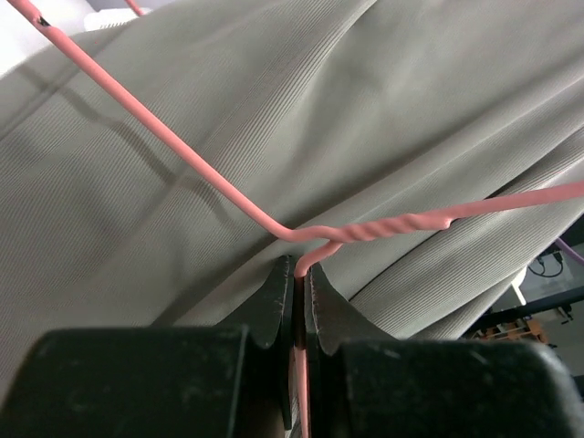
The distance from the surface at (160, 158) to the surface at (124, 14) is 597 millimeters.
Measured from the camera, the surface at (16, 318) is 161 millimeters away.
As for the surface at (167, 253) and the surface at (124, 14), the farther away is the surface at (124, 14).
